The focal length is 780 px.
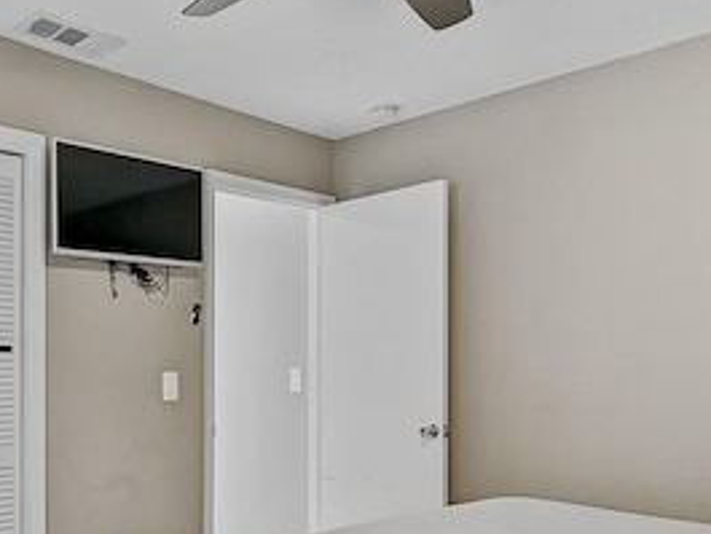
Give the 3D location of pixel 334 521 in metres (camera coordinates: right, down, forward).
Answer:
(-0.12, 1.28, 3.79)

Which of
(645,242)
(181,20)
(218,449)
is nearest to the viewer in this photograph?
(181,20)

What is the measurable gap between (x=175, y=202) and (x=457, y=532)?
6.01ft

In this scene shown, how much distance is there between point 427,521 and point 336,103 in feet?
6.64

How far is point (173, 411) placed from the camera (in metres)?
3.24

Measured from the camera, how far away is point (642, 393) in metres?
3.15

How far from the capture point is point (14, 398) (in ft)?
8.75

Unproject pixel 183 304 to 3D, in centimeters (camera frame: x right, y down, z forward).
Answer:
(-76, 17, 333)

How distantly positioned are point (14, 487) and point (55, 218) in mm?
1016

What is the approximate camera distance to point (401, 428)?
3.58 m

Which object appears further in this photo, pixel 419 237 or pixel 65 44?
pixel 419 237

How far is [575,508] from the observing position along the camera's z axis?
2.72m

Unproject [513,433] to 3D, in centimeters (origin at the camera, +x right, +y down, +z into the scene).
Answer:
(66, 73, 345)

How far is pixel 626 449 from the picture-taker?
3151mm

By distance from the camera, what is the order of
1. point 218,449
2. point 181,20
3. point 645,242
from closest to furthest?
point 181,20
point 645,242
point 218,449

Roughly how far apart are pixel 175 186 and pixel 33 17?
3.02 feet

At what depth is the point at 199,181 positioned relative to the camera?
3.44 metres

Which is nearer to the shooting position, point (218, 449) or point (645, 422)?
point (645, 422)

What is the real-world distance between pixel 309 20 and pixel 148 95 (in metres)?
0.86

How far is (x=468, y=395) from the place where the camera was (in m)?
3.60

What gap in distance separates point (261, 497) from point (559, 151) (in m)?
2.32

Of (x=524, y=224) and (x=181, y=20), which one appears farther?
(x=524, y=224)

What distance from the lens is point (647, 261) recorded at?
3.20 m
